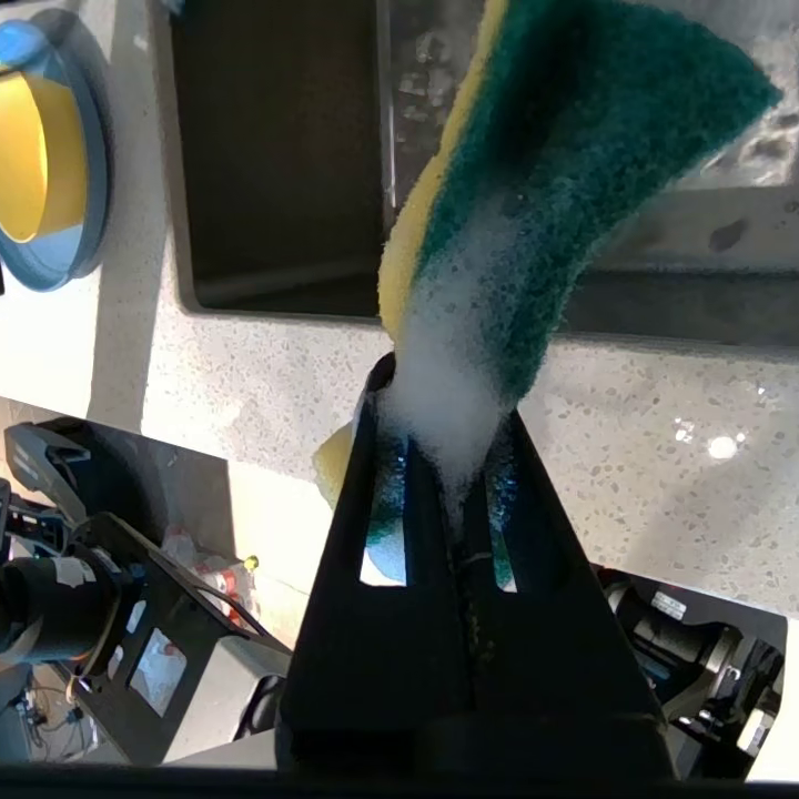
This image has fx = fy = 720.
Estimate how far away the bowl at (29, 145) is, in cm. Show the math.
Physical size ≈ 12.5 cm
Opposite edges: (19, 72), (43, 236)
Size in the image = √((43 − 19)² + (236 − 72)²) = 166 px
Depth = focal length × physical size ÷ size in the image = 720 × 12.5 ÷ 166 = 54.2 cm
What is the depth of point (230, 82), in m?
0.491
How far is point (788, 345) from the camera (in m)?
0.272
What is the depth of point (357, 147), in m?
0.576
